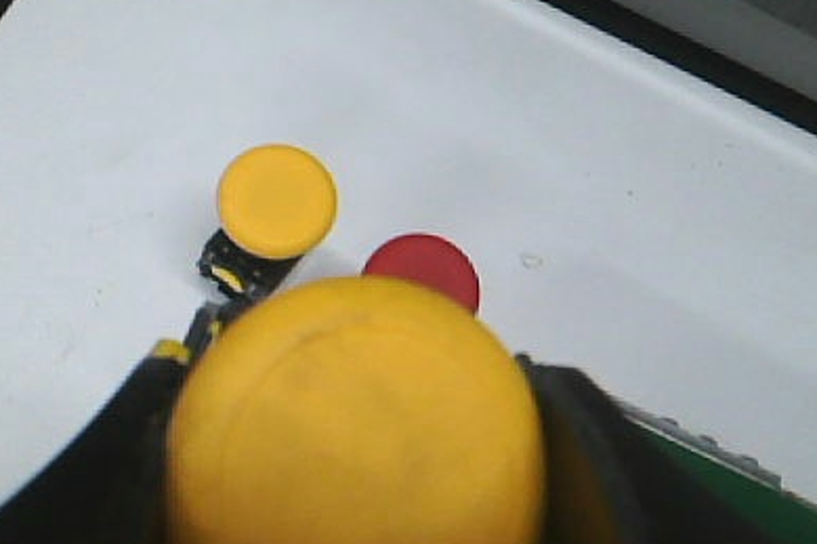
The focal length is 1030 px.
Operator: If image x increased to the left instead, would the x of the red button located at column 423, row 259 minus the x of the yellow button located at column 278, row 196 be negative or positive?
Robot: Negative.
Operator: To slide the red button located at column 423, row 259 until it touches the yellow button located at column 278, row 196, which way, right or left, must the red button located at column 423, row 259 be pushed as seen in the image?
Robot: Left.
